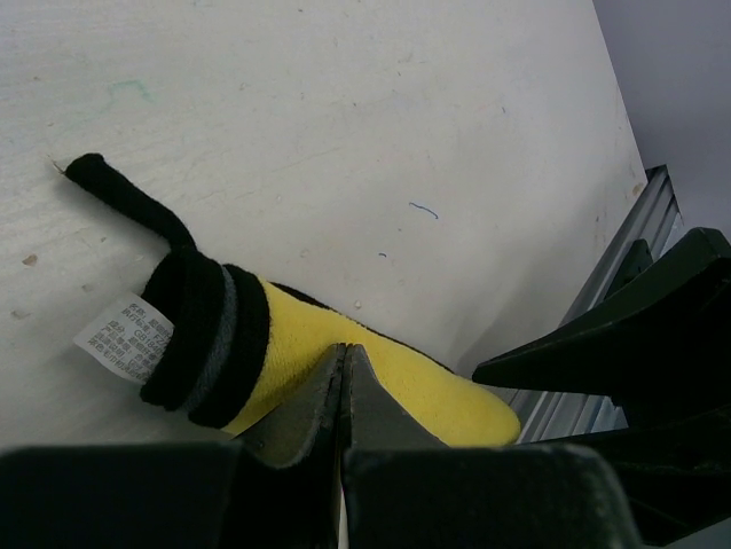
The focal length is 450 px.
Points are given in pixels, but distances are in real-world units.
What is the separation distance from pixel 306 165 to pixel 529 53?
10.95 inches

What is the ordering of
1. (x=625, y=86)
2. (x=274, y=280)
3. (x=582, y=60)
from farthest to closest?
1. (x=625, y=86)
2. (x=582, y=60)
3. (x=274, y=280)

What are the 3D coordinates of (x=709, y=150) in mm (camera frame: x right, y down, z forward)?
(442, -159, 560)

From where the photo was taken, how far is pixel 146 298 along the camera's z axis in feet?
0.44

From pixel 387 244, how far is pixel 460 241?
0.06 meters

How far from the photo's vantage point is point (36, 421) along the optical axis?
0.12 m

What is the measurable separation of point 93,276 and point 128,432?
0.05 m

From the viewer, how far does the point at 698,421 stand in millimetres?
151

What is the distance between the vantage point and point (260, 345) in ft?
0.41

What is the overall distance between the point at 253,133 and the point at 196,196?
39 mm

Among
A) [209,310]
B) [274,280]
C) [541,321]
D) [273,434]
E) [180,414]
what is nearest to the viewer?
[273,434]

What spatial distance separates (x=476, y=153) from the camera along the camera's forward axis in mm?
293

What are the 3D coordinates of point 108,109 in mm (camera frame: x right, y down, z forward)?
(-84, -54, 147)

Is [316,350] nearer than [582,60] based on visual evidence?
Yes

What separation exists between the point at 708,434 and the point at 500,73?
0.906 ft

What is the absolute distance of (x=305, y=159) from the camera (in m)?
0.20

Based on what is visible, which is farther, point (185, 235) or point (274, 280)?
point (274, 280)

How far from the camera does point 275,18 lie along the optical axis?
19.9 centimetres

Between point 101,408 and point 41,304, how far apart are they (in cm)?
3.5

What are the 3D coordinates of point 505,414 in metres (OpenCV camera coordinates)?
(0.063, 0.063, 0.198)

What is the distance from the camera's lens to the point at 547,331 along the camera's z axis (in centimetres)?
32.4

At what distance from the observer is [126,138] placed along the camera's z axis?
5.88 inches

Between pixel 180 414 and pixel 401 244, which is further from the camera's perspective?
pixel 401 244
